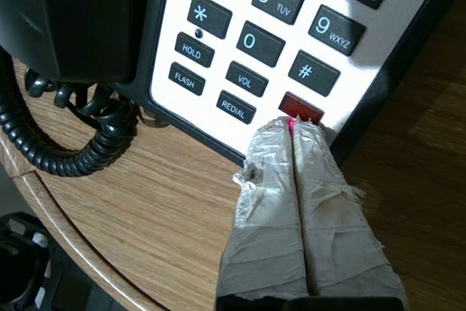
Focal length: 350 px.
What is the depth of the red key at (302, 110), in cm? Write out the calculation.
Actual size: about 1.5 cm
Edge pixels: (282, 100), (320, 119)
Size in pixels = sqrt((320 - 282)^2 + (119 - 100)^2) = 42 px
Depth = focal length * actual size / size in pixels = 350 * 1.5 / 42 = 12.5 cm
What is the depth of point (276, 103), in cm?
12.6
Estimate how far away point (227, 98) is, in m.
0.13
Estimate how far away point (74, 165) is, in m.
0.20
